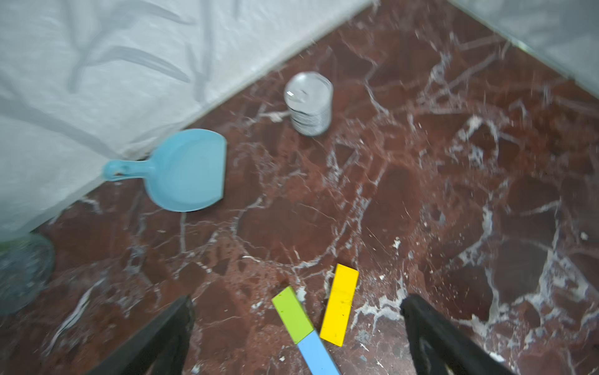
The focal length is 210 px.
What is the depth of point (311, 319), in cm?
29.4
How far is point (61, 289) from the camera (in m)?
0.351
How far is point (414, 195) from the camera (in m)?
0.328
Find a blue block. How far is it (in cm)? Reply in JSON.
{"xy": [314, 356], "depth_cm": 26.8}
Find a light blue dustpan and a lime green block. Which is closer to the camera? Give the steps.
Light blue dustpan: at (182, 173), depth ≈ 38.7 cm
Lime green block: at (298, 324), depth ≈ 28.1 cm
Depths: 28.1 < 38.7
Answer: lime green block
